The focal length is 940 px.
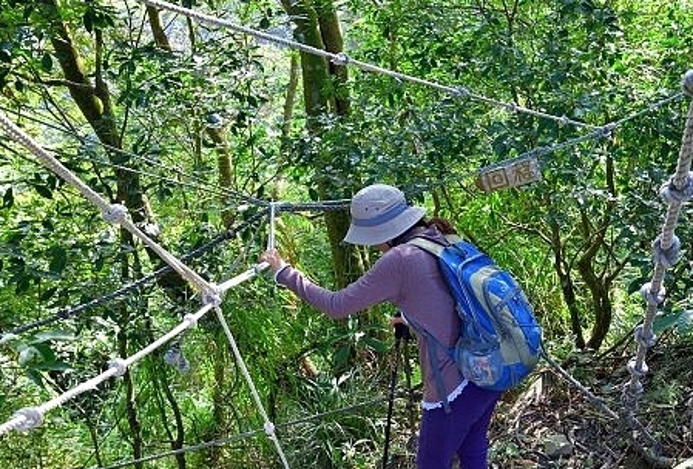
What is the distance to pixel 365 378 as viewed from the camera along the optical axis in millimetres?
3576

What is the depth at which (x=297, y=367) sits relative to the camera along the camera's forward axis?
11.6ft

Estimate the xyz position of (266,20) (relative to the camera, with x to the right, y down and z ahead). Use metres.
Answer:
(-0.25, -0.67, 2.92)

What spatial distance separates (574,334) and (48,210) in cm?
201

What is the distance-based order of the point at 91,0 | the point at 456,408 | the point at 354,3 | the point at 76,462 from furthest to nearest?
1. the point at 76,462
2. the point at 354,3
3. the point at 91,0
4. the point at 456,408

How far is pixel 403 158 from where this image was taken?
9.02ft

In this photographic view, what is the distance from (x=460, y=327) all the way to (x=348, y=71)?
5.74 ft

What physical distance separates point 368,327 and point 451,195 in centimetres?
65

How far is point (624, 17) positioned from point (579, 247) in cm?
91

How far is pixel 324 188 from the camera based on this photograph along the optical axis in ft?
9.93

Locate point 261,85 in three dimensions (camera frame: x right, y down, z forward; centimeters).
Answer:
(-28, -50, 312)

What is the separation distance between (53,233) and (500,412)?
165 centimetres

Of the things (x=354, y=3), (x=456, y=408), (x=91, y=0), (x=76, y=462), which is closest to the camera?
(x=456, y=408)

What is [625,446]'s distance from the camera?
9.25ft

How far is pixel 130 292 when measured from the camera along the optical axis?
9.61ft

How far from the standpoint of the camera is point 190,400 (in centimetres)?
392

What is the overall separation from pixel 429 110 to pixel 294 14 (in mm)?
634

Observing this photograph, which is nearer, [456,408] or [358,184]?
[456,408]

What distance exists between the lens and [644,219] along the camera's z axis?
107 inches

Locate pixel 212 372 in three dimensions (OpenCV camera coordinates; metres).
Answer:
(-0.53, 0.54, 3.71)

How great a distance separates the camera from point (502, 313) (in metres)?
1.91

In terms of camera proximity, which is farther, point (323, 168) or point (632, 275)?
point (632, 275)

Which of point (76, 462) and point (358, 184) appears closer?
point (358, 184)
